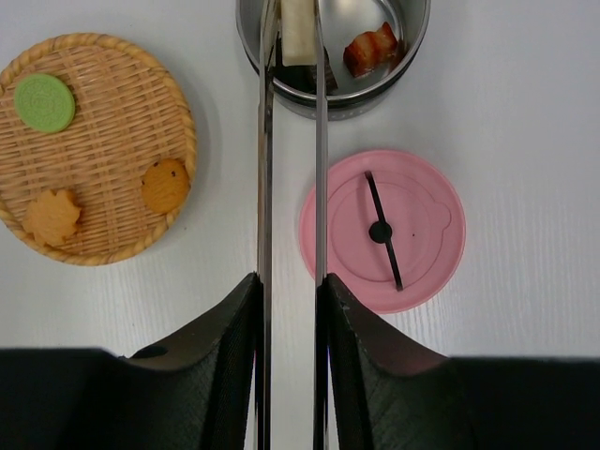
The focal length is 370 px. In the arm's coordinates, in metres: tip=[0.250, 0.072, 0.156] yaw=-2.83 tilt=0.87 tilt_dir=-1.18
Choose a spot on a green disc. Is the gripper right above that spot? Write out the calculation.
Green disc: pixel (44, 102)
Where the gripper would land: (308, 253)
Gap right in the picture ≈ -0.206 m
Gap up in the picture ≈ 0.114 m
Picture right, in the arm's axes = (cos(yaw), sin(yaw)) = (cos(-2.83), sin(-2.83)) = (-0.952, -0.307)
Picture up, in the arm's axes = (-sin(yaw), cos(yaw)) = (0.307, -0.952)
Move = gap right × picture right + gap up × picture up = -0.206 × (-0.952, -0.307) + 0.114 × (0.307, -0.952) = (0.231, -0.045) m
New position = tip + move = (0.250, 0.072) + (0.231, -0.045) = (0.481, 0.027) m
Length of the move = √(0.231² + (-0.045)²) = 0.235 m
Lined up (within 0.02 m)? 0.235 ≥ 0.02, so no
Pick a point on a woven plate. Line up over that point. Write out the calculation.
Woven plate: pixel (132, 122)
Where the gripper would land: (308, 253)
Gap right in the picture ≈ -0.141 m
Gap up in the picture ≈ 0.101 m
Picture right, in the arm's axes = (cos(yaw), sin(yaw)) = (cos(-2.83), sin(-2.83)) = (-0.952, -0.307)
Picture up, in the arm's axes = (-sin(yaw), cos(yaw)) = (0.307, -0.952)
Move = gap right × picture right + gap up × picture up = -0.141 × (-0.952, -0.307) + 0.101 × (0.307, -0.952) = (0.165, -0.053) m
New position = tip + move = (0.250, 0.072) + (0.165, -0.053) = (0.415, 0.019) m
Length of the move = √(0.165² + (-0.053)²) = 0.173 m
Lined up before moving (within 0.02 m)? 0.173 ≥ 0.02, so no
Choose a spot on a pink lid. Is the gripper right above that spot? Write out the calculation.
Pink lid: pixel (422, 205)
Where the gripper would land: (308, 253)
Gap right in the picture ≈ 0.083 m
Gap up in the picture ≈ 0.036 m
Picture right, in the arm's axes = (cos(yaw), sin(yaw)) = (cos(-2.83), sin(-2.83)) = (-0.952, -0.307)
Picture up, in the arm's axes = (-sin(yaw), cos(yaw)) = (0.307, -0.952)
Move = gap right × picture right + gap up × picture up = 0.083 × (-0.952, -0.307) + 0.036 × (0.307, -0.952) = (-0.068, -0.060) m
New position = tip + move = (0.250, 0.072) + (-0.068, -0.060) = (0.182, 0.012) m
Length of the move = √((-0.068)² + (-0.060)²) = 0.091 m
Lined up (within 0.02 m)? 0.091 ≥ 0.02, so no
